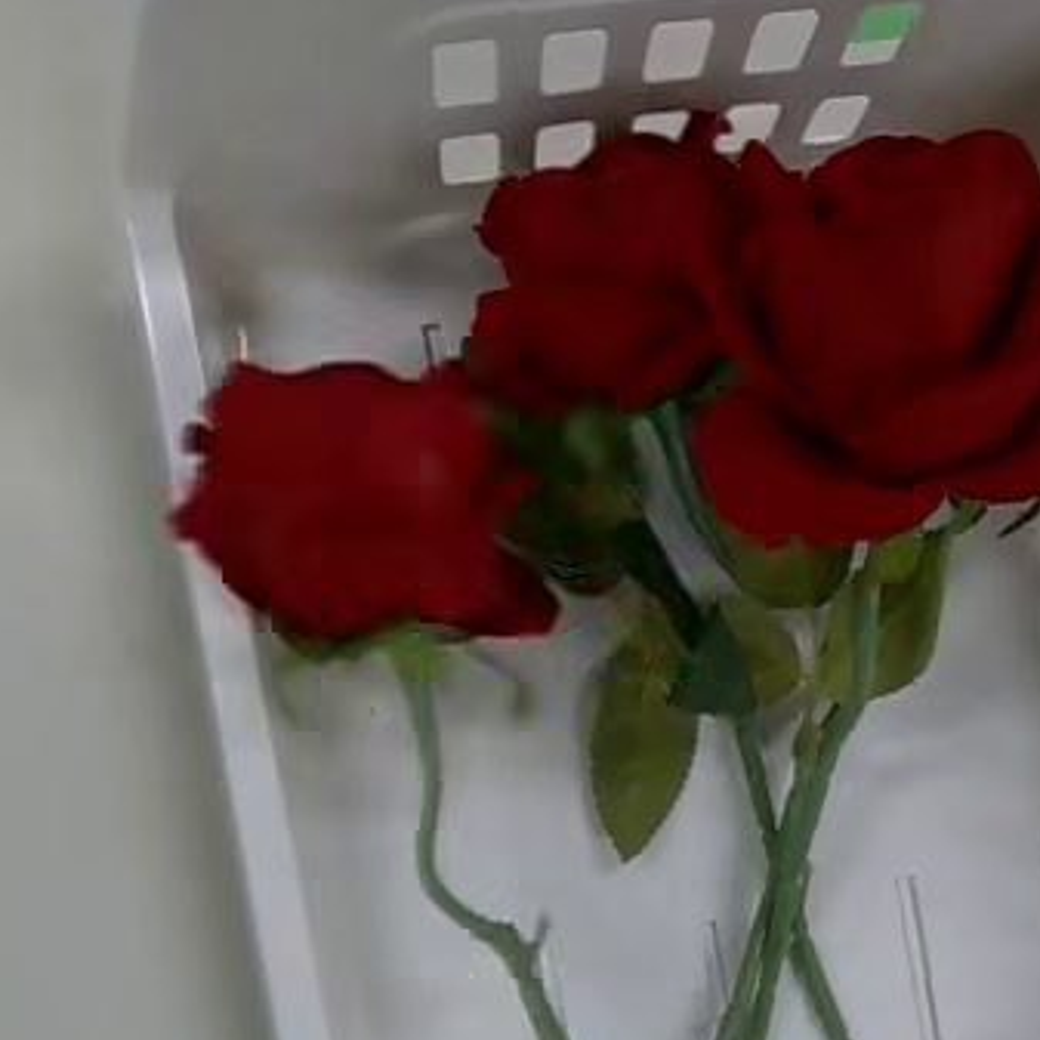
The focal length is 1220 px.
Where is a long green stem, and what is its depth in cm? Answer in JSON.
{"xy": [418, 686], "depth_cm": 33.1}
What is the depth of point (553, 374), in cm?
27.8
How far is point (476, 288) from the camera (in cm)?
33.5
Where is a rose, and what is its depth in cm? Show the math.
Pixel: (874, 334)
Opposite edges: (896, 136), (922, 521)
Size in pixels = √((922 − 896)² + (521 − 136)²) = 386 px
True size ≈ 8.3 cm
Distance = focal length × true size ÷ size in pixels = 1220 × 8.3 ÷ 386 = 26.2 cm
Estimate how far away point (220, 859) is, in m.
0.336
